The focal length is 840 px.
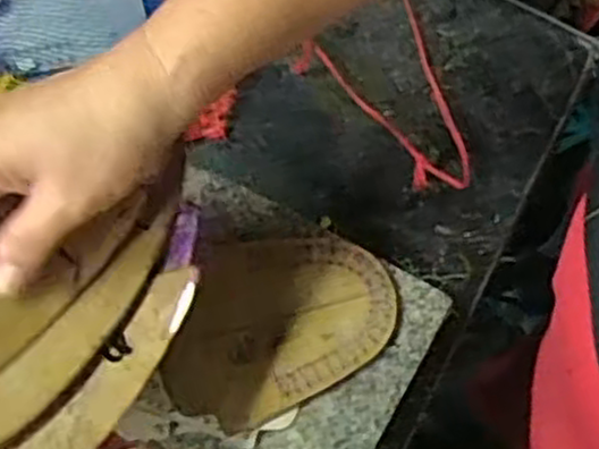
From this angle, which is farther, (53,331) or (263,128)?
(263,128)

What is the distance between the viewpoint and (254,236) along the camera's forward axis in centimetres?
45.9

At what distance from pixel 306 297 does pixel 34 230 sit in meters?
0.152

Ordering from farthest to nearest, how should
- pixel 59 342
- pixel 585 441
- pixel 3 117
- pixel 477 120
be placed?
pixel 477 120 > pixel 585 441 > pixel 59 342 > pixel 3 117

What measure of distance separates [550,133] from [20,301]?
304mm

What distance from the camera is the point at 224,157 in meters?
0.494

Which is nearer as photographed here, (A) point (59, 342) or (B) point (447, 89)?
(A) point (59, 342)

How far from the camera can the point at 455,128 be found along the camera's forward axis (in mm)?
491

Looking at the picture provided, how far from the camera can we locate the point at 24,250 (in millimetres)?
351

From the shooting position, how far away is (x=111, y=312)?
1.242 ft

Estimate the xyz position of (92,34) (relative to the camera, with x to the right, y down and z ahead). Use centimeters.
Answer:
(-12.5, -11.5, 51.5)

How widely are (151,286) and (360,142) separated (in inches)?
6.54

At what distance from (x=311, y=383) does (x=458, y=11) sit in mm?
248

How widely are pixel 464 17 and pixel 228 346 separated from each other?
0.249m

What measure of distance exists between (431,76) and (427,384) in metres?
0.185

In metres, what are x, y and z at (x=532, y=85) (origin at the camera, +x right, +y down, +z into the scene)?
(0.141, -0.084, 0.498)

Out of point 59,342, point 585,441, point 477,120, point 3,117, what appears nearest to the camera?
point 3,117

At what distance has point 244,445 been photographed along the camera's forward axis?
0.423m

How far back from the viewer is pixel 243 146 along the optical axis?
499 millimetres

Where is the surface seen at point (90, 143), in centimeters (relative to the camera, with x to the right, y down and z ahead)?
(-8.0, -3.1, 32.9)

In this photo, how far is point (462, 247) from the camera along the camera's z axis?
47.0cm

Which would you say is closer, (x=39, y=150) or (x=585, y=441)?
(x=39, y=150)

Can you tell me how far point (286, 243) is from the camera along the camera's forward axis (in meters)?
0.457
